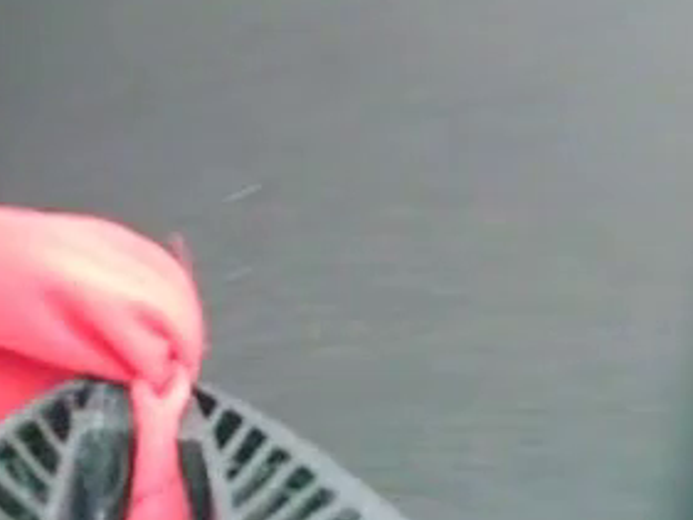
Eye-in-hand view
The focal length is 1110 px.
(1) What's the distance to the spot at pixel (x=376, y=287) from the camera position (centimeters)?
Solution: 29
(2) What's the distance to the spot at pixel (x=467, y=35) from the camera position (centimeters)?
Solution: 31
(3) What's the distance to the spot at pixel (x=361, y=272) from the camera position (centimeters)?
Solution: 29
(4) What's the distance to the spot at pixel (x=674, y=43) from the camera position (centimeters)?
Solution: 33
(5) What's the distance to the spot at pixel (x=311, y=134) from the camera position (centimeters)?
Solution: 30
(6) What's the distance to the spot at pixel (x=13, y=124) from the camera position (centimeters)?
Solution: 28
